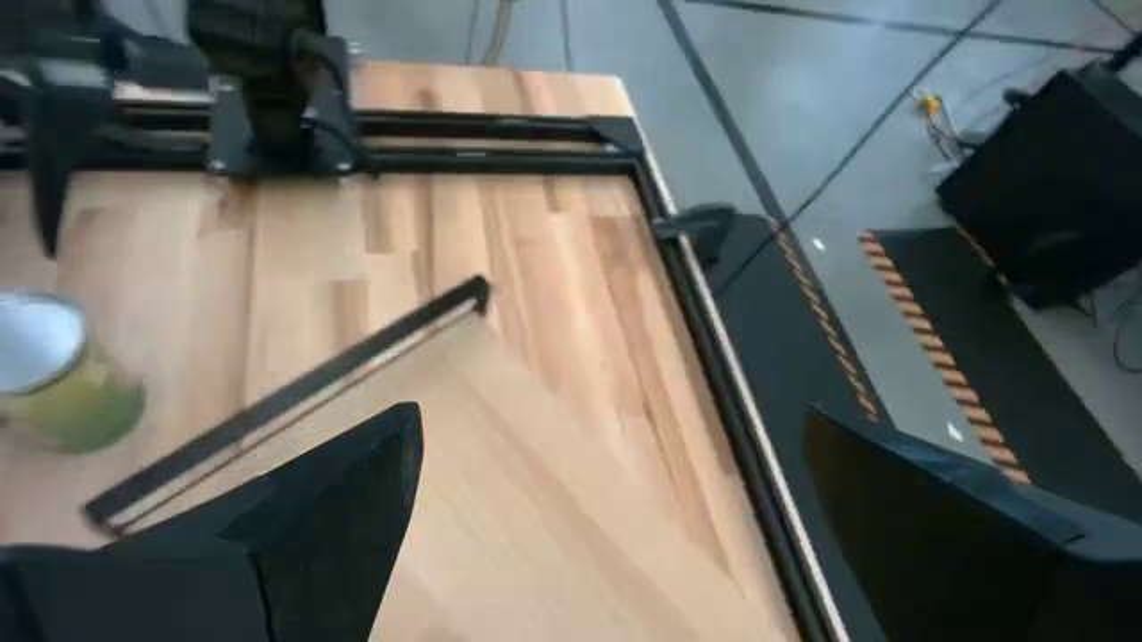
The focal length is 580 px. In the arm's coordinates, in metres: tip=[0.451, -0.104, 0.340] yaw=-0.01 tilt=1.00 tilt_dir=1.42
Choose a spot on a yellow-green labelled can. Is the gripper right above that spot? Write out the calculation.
Yellow-green labelled can: pixel (74, 402)
Spot straight below the gripper: (495, 611)
Gap right in the picture ≈ -0.258 m
Gap up in the picture ≈ 0.115 m
Picture right, in the arm's axes = (cos(yaw), sin(yaw)) = (cos(-0.01), sin(-0.01)) = (1.000, -0.010)
Picture up, in the arm's axes = (-sin(yaw), cos(yaw)) = (0.010, 1.000)
Move = gap right * picture right + gap up * picture up = -0.258 * (1.000, -0.010) + 0.115 * (0.010, 1.000) = (-0.257, 0.118) m
Goal = tip + move = (0.451, -0.104) + (-0.257, 0.118) = (0.194, 0.014) m
Length of the move = sqrt((-0.257)^2 + 0.118^2) = 0.283 m
Lined up (within 0.02 m)? 0.283 >= 0.02, so no
